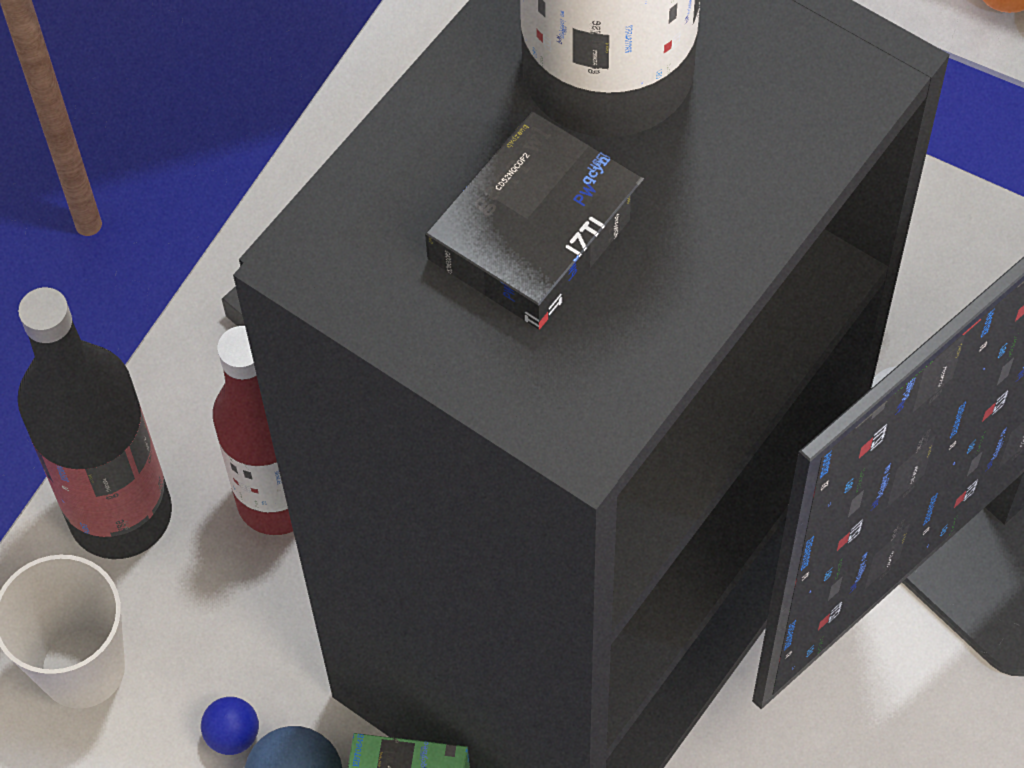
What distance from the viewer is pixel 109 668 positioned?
5.602 feet

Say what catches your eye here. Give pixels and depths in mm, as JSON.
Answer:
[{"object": "ball", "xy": [229, 725], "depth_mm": 1706}, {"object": "cup", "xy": [64, 629], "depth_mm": 1769}]

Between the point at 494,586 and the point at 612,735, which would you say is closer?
the point at 494,586

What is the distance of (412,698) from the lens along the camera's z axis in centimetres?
162.5

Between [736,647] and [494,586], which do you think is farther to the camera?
[736,647]

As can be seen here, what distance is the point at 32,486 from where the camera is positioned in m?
2.52

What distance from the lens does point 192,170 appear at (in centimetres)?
268.8

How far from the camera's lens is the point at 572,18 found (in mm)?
1182

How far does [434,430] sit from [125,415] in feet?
1.57

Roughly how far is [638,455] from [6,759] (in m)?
0.72

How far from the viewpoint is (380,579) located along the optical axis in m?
1.47

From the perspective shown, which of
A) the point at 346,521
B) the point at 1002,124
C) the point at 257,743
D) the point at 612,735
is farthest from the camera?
the point at 1002,124

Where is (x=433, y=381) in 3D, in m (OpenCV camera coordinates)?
(-0.037, -0.001, 1.202)

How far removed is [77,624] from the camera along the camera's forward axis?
5.804 ft

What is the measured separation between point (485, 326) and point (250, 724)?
1.918 feet

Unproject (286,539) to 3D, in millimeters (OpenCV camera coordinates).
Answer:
(-162, 112, 1811)

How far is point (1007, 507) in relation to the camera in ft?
5.81

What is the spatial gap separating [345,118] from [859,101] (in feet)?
2.53
